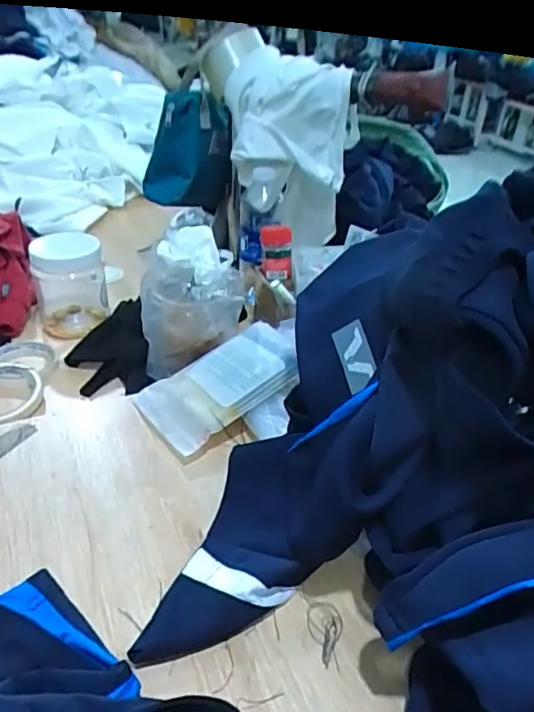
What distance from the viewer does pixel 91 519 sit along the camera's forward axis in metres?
0.481

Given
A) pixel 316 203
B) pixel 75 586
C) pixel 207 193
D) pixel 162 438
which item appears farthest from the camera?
pixel 207 193

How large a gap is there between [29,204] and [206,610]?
903 mm

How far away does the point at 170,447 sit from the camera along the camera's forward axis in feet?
1.788

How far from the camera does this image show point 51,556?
0.452 metres

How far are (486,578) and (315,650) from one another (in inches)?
5.77

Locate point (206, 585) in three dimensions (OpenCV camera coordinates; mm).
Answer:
(-44, 169, 414)

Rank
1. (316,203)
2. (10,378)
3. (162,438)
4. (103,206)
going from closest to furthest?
(162,438) < (10,378) < (316,203) < (103,206)

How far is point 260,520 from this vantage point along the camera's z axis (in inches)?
17.68

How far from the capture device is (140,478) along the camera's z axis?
0.522 m

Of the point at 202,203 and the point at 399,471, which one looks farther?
the point at 202,203

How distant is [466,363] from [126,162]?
3.327 ft

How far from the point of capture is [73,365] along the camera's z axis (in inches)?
29.09

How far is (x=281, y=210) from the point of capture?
0.877 m

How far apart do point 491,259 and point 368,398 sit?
0.134 meters

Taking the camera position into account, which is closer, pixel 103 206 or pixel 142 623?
pixel 142 623

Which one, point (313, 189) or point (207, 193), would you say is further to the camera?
point (207, 193)

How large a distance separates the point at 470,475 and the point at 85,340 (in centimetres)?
56.0

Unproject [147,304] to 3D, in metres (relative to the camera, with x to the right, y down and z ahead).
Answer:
(-0.135, -0.057, 0.633)

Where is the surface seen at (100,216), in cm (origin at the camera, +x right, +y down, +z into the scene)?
(-34.8, -29.0, 117.2)

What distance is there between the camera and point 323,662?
0.394 meters

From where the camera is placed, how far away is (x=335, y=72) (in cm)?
75.7
